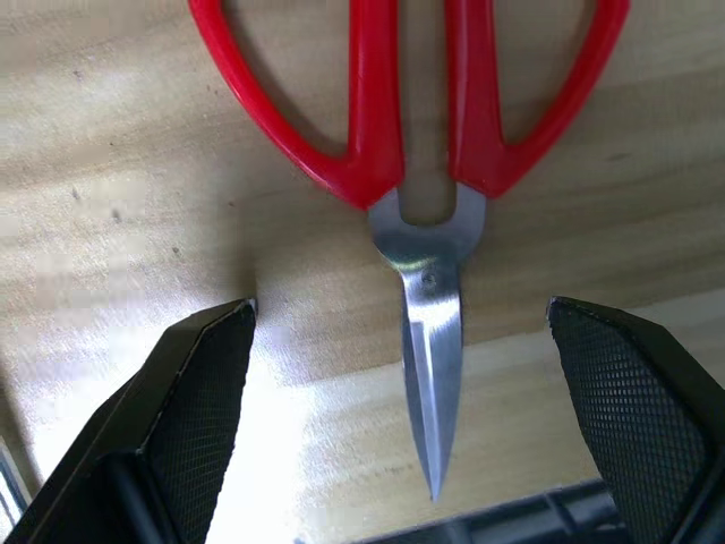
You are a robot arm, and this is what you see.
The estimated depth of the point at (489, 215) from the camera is 107 millimetres.
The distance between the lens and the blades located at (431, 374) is 112 millimetres.
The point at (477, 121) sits 96 millimetres from the camera.
